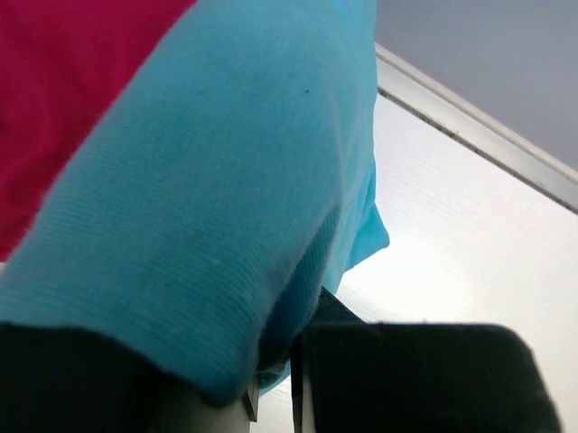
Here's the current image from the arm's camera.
depth reading for the spot at (35, 188) - 21.3 cm
the spot at (289, 296) depth value - 8.0 cm
distance between the spot at (59, 142) and the spot at (450, 58) - 27.5 cm
farther one between the spot at (59, 142) and the spot at (132, 100) - the spot at (59, 142)
3D distance between the spot at (289, 296) and the spot at (302, 181) - 2.7 cm
camera range to the spot at (450, 58) - 26.2 cm
camera-to-spot at (215, 158) distance - 7.6 cm
d(the spot at (132, 100), the spot at (35, 188)) - 18.2 cm
